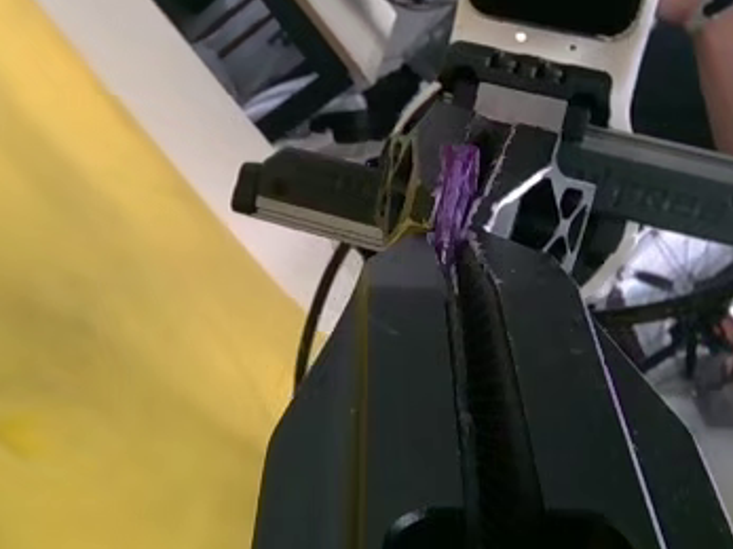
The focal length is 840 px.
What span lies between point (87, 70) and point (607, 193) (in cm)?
33.5

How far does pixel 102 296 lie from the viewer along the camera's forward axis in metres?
0.330

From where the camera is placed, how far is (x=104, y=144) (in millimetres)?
403

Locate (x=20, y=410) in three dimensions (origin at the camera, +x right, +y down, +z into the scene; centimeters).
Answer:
(-10.7, 4.2, 26.1)

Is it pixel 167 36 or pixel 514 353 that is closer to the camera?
pixel 514 353

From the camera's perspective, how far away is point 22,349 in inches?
10.88

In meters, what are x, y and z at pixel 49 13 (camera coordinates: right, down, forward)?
(-0.183, -0.151, 0.468)

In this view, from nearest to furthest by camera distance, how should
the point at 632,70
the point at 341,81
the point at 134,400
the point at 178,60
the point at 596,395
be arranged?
the point at 596,395, the point at 632,70, the point at 134,400, the point at 178,60, the point at 341,81

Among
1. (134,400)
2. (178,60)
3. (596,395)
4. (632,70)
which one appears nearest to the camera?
(596,395)

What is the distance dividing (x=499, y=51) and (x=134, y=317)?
8.35 inches

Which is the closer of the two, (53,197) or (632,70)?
(632,70)

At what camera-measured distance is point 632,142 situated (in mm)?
181

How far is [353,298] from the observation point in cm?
7.7

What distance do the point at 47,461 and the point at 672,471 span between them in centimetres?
23.2

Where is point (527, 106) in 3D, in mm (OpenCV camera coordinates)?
(34, -36, 175)

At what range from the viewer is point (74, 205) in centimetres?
35.0

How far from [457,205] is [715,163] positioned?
0.344 feet

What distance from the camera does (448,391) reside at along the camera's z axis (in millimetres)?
66

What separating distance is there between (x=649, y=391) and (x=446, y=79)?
0.122m

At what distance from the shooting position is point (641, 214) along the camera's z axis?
18.3cm

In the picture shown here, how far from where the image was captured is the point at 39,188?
33.5cm

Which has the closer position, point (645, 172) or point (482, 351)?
point (482, 351)

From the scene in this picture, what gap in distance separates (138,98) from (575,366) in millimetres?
471
